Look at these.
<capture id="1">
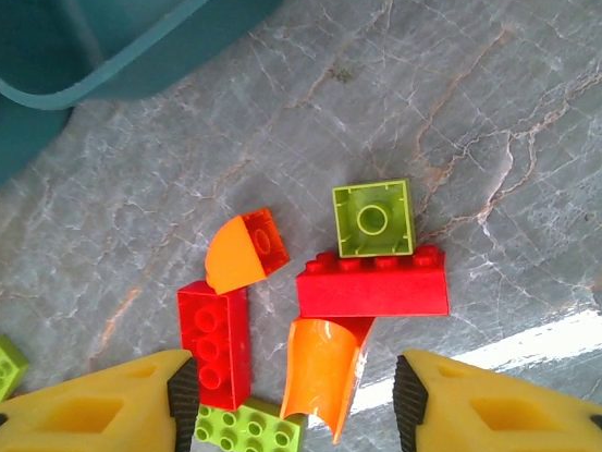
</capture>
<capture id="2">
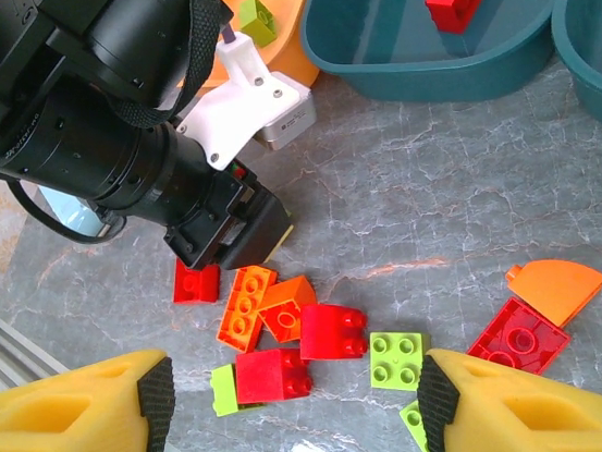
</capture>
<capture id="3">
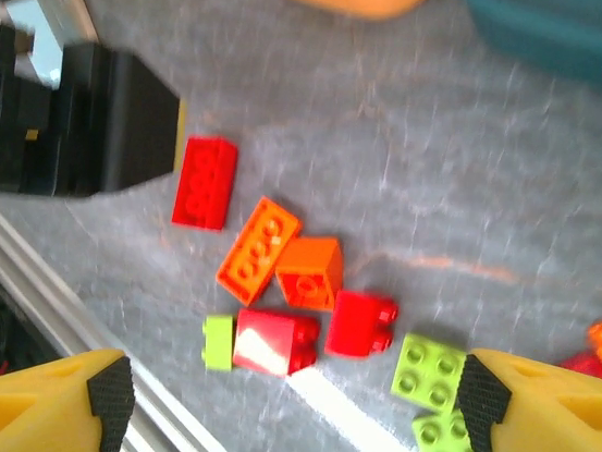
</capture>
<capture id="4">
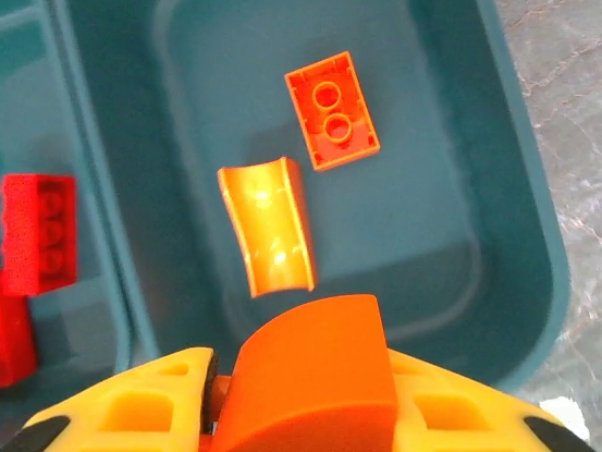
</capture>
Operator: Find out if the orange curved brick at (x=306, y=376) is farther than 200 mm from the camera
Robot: no
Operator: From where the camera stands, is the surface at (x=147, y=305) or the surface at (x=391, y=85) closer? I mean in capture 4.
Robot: surface at (x=147, y=305)
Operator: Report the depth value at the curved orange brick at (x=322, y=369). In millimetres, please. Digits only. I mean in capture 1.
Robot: 199
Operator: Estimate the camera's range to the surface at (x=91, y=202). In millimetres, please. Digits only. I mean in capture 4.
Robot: 172
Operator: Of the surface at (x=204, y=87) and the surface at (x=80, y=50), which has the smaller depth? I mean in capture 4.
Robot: surface at (x=80, y=50)
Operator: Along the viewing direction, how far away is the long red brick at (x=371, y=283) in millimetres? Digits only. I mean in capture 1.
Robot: 179
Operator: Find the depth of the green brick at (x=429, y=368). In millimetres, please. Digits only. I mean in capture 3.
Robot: 221
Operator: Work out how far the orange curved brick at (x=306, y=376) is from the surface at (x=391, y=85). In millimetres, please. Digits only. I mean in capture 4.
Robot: 180
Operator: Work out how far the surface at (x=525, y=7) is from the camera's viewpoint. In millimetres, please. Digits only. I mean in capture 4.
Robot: 204
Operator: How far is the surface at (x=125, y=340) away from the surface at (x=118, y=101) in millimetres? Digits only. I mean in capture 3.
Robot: 225
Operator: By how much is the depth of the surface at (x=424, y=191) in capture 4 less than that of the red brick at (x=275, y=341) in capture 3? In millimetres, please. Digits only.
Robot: 32
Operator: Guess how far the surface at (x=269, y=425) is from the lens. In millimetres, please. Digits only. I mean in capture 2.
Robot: 306
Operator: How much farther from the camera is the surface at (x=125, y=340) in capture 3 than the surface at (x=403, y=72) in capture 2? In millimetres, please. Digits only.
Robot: 92
